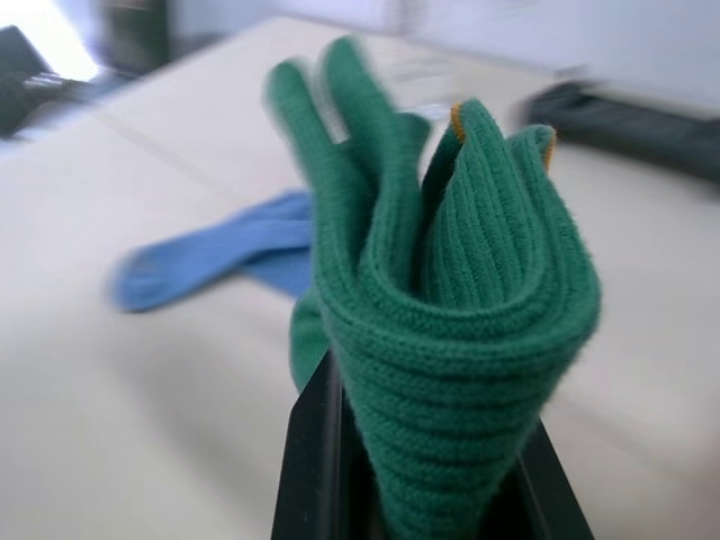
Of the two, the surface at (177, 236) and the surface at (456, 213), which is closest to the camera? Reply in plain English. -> Should be the surface at (456, 213).
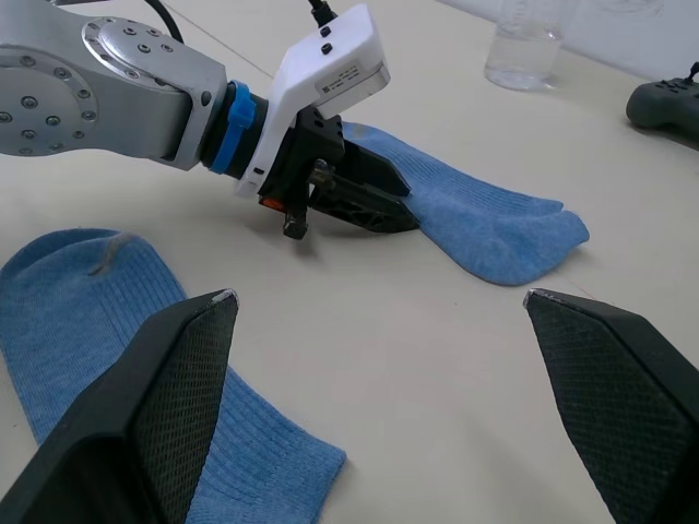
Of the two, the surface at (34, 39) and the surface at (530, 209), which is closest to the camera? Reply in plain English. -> Should be the surface at (34, 39).
